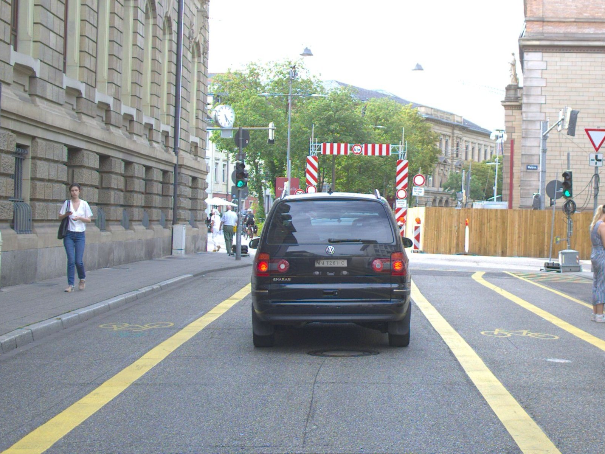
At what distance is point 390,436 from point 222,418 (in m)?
1.41

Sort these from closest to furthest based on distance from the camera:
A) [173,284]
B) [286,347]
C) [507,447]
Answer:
[507,447], [286,347], [173,284]

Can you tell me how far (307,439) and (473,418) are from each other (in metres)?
1.64

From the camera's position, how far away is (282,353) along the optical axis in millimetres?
14282

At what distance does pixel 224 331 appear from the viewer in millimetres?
16871

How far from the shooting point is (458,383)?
11.8 metres

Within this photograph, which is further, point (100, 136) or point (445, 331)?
point (100, 136)

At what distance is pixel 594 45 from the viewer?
192 feet

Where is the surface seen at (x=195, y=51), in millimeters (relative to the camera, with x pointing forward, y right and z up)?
(42689, -3526, 5728)

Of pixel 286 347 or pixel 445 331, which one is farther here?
pixel 445 331

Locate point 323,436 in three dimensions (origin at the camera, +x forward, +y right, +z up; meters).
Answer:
(8.98, 0.15, -1.44)

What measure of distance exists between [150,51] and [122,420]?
26487 mm

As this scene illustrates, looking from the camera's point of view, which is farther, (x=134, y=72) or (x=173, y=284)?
(x=134, y=72)

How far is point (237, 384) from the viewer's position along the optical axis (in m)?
11.7

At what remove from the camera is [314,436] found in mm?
9015

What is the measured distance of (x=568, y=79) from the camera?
58862 millimetres

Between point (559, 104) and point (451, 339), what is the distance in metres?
44.7

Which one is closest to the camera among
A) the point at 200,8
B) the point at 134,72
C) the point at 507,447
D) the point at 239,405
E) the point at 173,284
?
the point at 507,447

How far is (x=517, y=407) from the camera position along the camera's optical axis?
10.4 m

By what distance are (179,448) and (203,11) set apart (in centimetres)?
3738

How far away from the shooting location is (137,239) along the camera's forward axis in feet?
110

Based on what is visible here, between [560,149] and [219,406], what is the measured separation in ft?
165

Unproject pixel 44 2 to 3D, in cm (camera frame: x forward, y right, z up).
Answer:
(2450, -487, 420)
